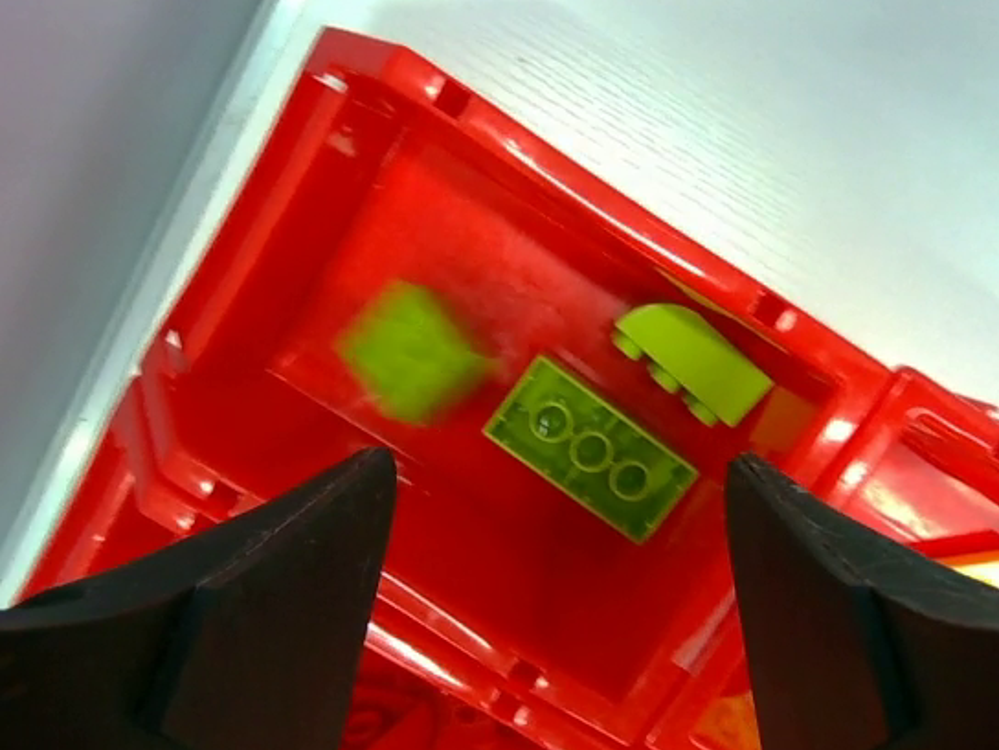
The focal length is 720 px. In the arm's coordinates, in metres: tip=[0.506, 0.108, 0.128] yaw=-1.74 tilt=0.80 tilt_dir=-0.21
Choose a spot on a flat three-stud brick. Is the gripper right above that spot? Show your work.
Flat three-stud brick: pixel (590, 447)
Spot straight below the gripper: (553, 414)
Gap right in the image ≈ 0.012 m
Gap up in the image ≈ -0.010 m
Image right, in the arm's axes = (cos(yaw), sin(yaw)) = (cos(-1.74), sin(-1.74)) = (-0.168, -0.986)
Image up, in the arm's axes = (-sin(yaw), cos(yaw)) = (0.986, -0.168)
Move = gap right · image right + gap up · image up = 0.012 · (-0.168, -0.986) + (-0.010) · (0.986, -0.168) = (-0.012, -0.010) m
Goal = tip + move = (0.506, 0.108) + (-0.012, -0.010) = (0.494, 0.098) m
Distance to move = √((-0.012)² + (-0.010)²) = 0.016 m
Lined up (within 0.02 m)? 0.016 < 0.02, so yes
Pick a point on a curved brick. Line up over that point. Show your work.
Curved brick: pixel (693, 359)
Spot straight below the gripper: (553, 414)
Gap right in the image ≈ 0.041 m
Gap up in the image ≈ 0.019 m
Image right, in the arm's axes = (cos(yaw), sin(yaw)) = (cos(-1.74), sin(-1.74)) = (-0.168, -0.986)
Image up, in the arm's axes = (-sin(yaw), cos(yaw)) = (0.986, -0.168)
Move = gap right · image right + gap up · image up = 0.041 · (-0.168, -0.986) + 0.019 · (0.986, -0.168) = (0.012, -0.044) m
Goal = tip + move = (0.506, 0.108) + (0.012, -0.044) = (0.518, 0.064) m
Distance to move = √(0.012² + (-0.044)²) = 0.046 m
Already lined up (within 0.02 m)? 0.046 ≥ 0.02, so no
